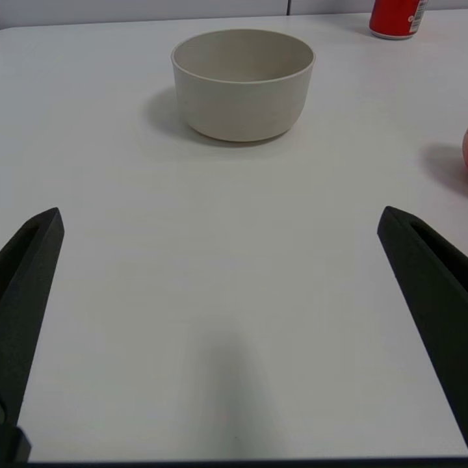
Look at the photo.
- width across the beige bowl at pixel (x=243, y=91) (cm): 10.0
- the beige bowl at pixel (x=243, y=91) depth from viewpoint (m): 0.285
